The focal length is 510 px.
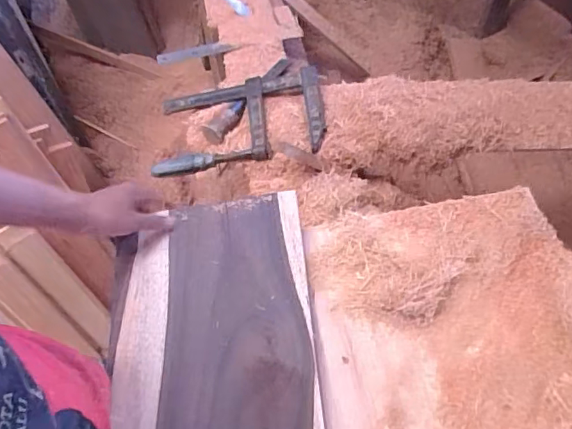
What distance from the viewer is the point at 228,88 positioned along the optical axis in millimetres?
969

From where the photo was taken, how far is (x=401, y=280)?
64.4cm

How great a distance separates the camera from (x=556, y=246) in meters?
0.655

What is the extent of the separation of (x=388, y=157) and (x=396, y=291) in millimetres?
349

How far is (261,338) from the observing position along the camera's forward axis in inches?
24.00

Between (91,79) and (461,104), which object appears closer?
(461,104)

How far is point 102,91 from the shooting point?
6.398ft

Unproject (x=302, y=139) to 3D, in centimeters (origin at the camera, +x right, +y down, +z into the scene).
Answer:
(2.8, -13.1, 90.3)

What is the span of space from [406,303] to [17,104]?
1184 mm

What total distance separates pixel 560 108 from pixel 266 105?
53.9 cm

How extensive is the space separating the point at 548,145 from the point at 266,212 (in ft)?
1.899

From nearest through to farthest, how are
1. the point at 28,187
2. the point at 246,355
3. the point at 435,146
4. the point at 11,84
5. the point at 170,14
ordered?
the point at 28,187, the point at 246,355, the point at 435,146, the point at 11,84, the point at 170,14

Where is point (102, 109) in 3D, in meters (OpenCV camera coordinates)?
(-0.698, -0.401, 1.953)

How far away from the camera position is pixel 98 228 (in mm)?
628

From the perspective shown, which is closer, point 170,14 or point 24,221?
point 24,221

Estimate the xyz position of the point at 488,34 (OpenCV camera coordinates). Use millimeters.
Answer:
(843, -751, 2136)

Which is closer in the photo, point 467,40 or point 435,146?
point 435,146

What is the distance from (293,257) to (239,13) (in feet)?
2.362

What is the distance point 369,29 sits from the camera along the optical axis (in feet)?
5.609

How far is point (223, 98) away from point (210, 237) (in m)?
0.377

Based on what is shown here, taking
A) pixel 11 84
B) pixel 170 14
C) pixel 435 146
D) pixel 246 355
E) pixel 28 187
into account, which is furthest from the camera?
pixel 170 14

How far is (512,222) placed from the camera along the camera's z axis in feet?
2.231

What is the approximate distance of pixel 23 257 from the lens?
1.266m
